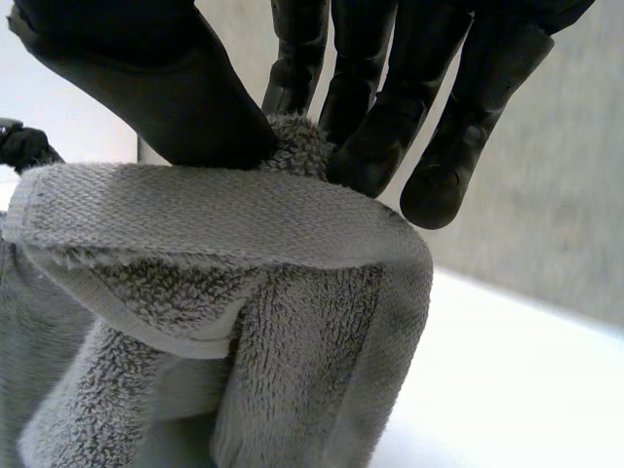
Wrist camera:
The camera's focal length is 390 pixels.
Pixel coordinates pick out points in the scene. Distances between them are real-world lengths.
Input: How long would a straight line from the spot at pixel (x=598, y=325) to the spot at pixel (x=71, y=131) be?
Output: 109.0 cm
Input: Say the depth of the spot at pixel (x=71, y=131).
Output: 87.0 cm
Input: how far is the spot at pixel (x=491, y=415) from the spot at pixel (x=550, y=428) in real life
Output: 5.6 cm
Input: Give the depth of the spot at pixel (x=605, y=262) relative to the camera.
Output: 56.5 cm
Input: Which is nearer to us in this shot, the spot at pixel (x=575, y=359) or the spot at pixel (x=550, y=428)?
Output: The spot at pixel (x=550, y=428)
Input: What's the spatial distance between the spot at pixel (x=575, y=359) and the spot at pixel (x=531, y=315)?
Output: 9.7 cm
